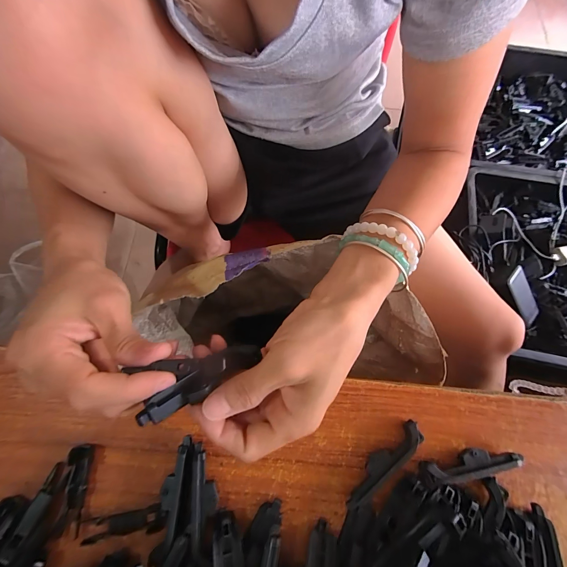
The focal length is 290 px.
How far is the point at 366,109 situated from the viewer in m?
0.333

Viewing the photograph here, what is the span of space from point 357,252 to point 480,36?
15.2 cm

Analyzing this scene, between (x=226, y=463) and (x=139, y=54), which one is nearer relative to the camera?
(x=139, y=54)

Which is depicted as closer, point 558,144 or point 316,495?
point 316,495

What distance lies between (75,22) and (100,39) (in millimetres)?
11

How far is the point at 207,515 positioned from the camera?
0.202 metres

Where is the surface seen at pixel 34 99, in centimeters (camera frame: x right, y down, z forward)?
(-11.0, -8.2, 13.0)

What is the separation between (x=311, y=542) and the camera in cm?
20.3

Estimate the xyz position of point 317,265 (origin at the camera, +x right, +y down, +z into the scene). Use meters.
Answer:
(0.043, -0.022, 0.369)

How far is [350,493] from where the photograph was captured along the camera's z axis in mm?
219

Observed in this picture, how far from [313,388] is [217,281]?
0.177m

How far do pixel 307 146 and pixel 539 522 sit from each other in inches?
14.56

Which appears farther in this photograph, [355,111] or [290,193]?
[290,193]

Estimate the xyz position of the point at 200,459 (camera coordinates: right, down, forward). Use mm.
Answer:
(-59, 124, 208)

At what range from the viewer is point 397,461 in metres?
0.213

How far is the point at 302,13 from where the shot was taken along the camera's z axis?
0.476ft

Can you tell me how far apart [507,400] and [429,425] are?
7.1 centimetres

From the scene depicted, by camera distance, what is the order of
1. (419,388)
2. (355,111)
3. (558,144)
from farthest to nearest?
(558,144)
(355,111)
(419,388)

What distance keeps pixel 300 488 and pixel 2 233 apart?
118.0cm

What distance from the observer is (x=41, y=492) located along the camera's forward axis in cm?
20.5

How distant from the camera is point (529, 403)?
0.793ft

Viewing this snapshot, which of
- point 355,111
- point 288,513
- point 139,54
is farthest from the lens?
point 355,111

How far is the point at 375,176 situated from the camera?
38.4cm
